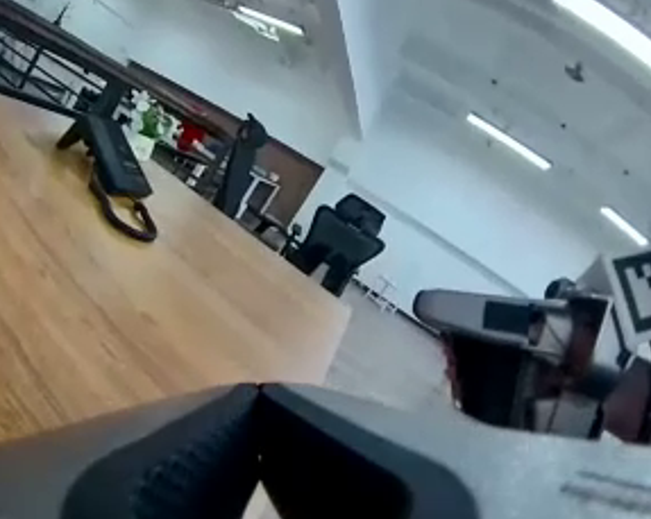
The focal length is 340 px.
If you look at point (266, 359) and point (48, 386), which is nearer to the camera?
point (48, 386)

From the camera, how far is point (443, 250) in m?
5.16

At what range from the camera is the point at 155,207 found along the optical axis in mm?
636

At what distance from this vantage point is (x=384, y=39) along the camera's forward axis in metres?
3.21

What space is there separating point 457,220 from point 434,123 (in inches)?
59.31

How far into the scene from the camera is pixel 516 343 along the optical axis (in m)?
0.21

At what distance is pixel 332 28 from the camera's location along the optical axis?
2.29 m

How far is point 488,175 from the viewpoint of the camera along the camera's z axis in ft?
16.46

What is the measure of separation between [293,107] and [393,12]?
2.38 metres

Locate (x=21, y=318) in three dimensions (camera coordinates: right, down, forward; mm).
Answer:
(-239, 58, 210)

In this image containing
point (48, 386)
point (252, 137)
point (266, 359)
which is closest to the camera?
point (48, 386)

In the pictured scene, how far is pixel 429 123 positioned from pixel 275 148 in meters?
2.42

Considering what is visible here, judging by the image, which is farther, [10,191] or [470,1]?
[470,1]

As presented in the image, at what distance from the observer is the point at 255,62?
4865mm

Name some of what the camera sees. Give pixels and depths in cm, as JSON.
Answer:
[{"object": "telephone", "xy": [114, 162], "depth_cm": 53.8}]

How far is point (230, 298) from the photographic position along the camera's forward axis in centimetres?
51.8

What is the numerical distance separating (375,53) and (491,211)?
3.01m

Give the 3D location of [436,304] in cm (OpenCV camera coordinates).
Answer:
(7.6, 3.2, 24.1)
